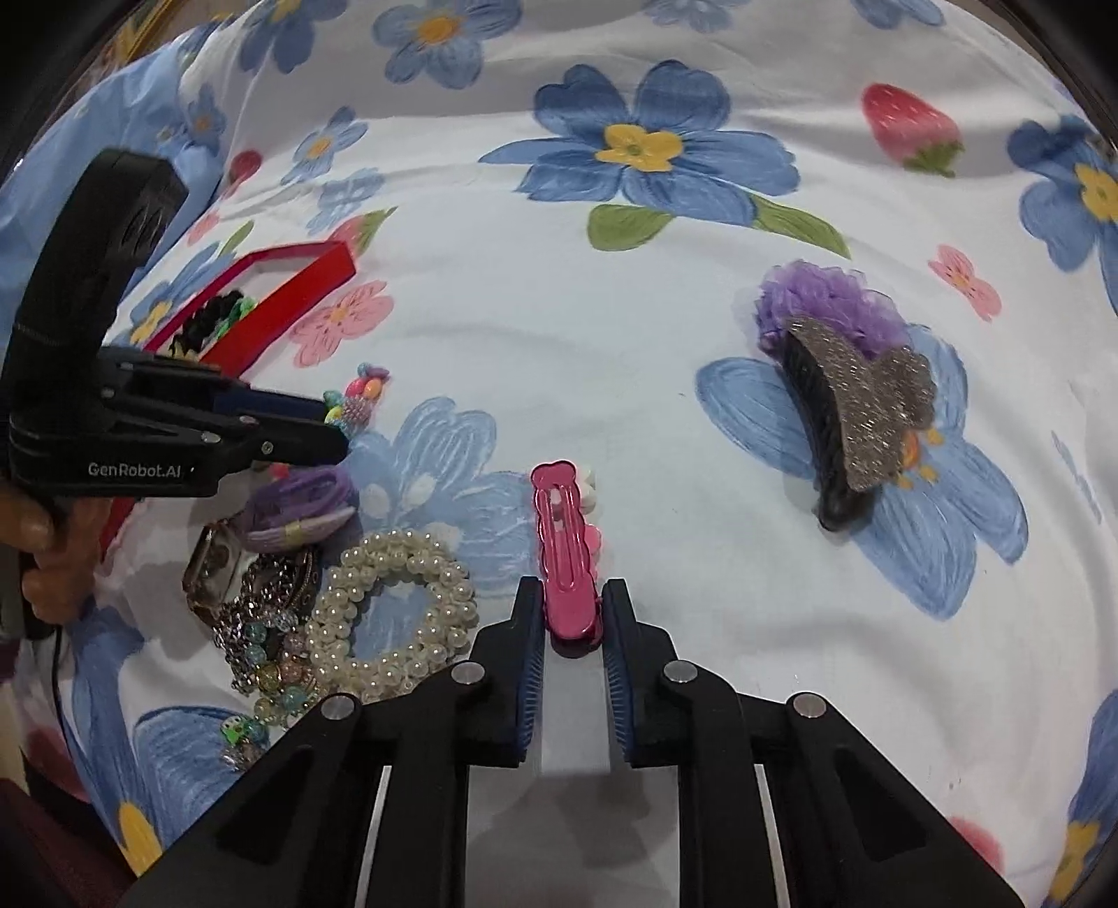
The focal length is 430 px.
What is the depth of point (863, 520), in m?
0.127
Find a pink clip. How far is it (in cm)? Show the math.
Location: (564, 559)
Edges: (541, 557), (589, 550)
Size in the image = sqrt((589 - 541)^2 + (557 - 550)^2) = 49 px
True size ≈ 1.4 cm
Depth = focal length * true size / size in the image = 430 * 1.4 / 49 = 12.3 cm
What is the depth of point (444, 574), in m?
0.129
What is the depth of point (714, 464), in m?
0.146
